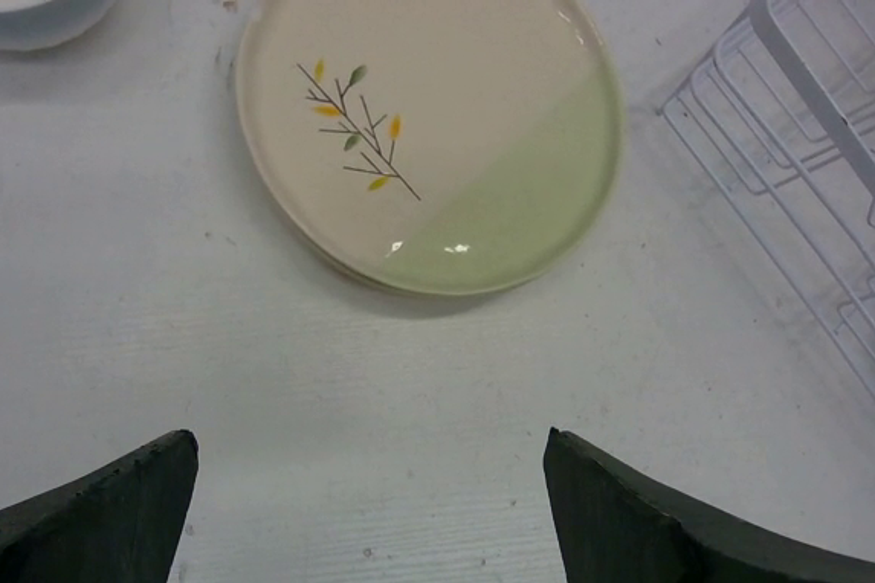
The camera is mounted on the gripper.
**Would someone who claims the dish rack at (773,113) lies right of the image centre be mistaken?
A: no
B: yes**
A

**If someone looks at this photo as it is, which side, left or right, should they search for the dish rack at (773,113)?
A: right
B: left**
A

